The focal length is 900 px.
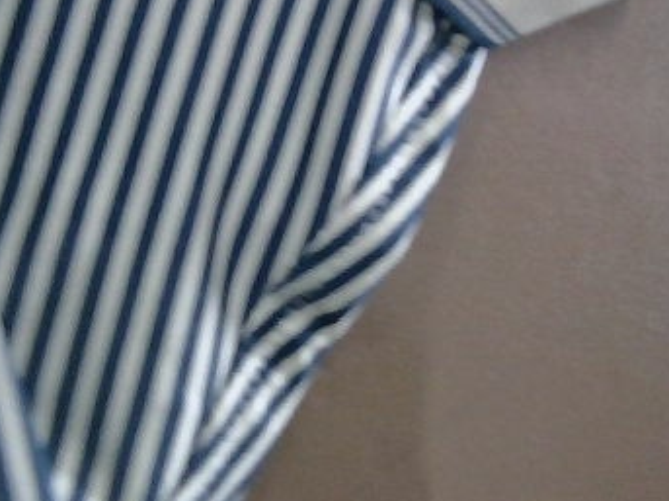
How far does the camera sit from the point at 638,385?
19.5cm

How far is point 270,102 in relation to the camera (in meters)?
0.159

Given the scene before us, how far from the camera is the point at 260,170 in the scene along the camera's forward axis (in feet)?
0.523

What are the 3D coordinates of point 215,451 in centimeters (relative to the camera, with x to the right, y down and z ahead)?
(-2.1, 3.6, 16.1)

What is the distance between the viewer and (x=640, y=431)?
7.75 inches

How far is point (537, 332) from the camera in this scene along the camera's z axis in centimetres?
18.6

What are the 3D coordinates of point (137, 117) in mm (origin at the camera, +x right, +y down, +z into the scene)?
(-34, -23, 152)

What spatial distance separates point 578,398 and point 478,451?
0.94 inches

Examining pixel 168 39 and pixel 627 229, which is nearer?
pixel 168 39

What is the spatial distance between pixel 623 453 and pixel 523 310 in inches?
1.54

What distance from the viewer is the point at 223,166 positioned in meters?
0.157

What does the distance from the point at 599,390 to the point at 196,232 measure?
0.301ft

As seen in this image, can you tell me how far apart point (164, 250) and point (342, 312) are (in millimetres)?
36

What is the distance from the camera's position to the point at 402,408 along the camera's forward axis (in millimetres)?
178

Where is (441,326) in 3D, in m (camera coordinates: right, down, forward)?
(0.021, 0.015, 0.179)

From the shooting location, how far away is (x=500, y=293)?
0.600 feet

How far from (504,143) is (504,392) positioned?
50mm

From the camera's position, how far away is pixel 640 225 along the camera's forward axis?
7.54 inches

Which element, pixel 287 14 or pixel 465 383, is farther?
pixel 465 383

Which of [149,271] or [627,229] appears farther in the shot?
[627,229]
